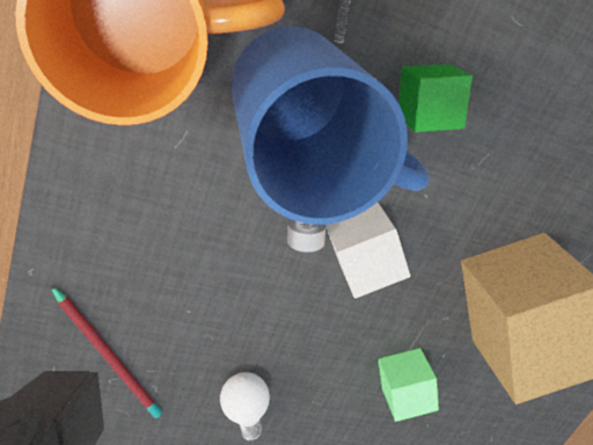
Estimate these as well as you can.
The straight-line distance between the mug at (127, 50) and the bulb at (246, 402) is 25.1 cm.
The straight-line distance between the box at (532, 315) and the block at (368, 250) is 11.4 cm.
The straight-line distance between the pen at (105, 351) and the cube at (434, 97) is 27.9 cm.
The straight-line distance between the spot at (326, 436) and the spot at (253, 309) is 15.9 cm.
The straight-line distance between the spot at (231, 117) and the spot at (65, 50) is 9.9 cm.
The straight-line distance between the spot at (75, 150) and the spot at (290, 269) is 16.0 cm.
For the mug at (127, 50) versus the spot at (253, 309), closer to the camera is the mug at (127, 50).
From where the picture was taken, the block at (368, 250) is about 32.9 cm away.
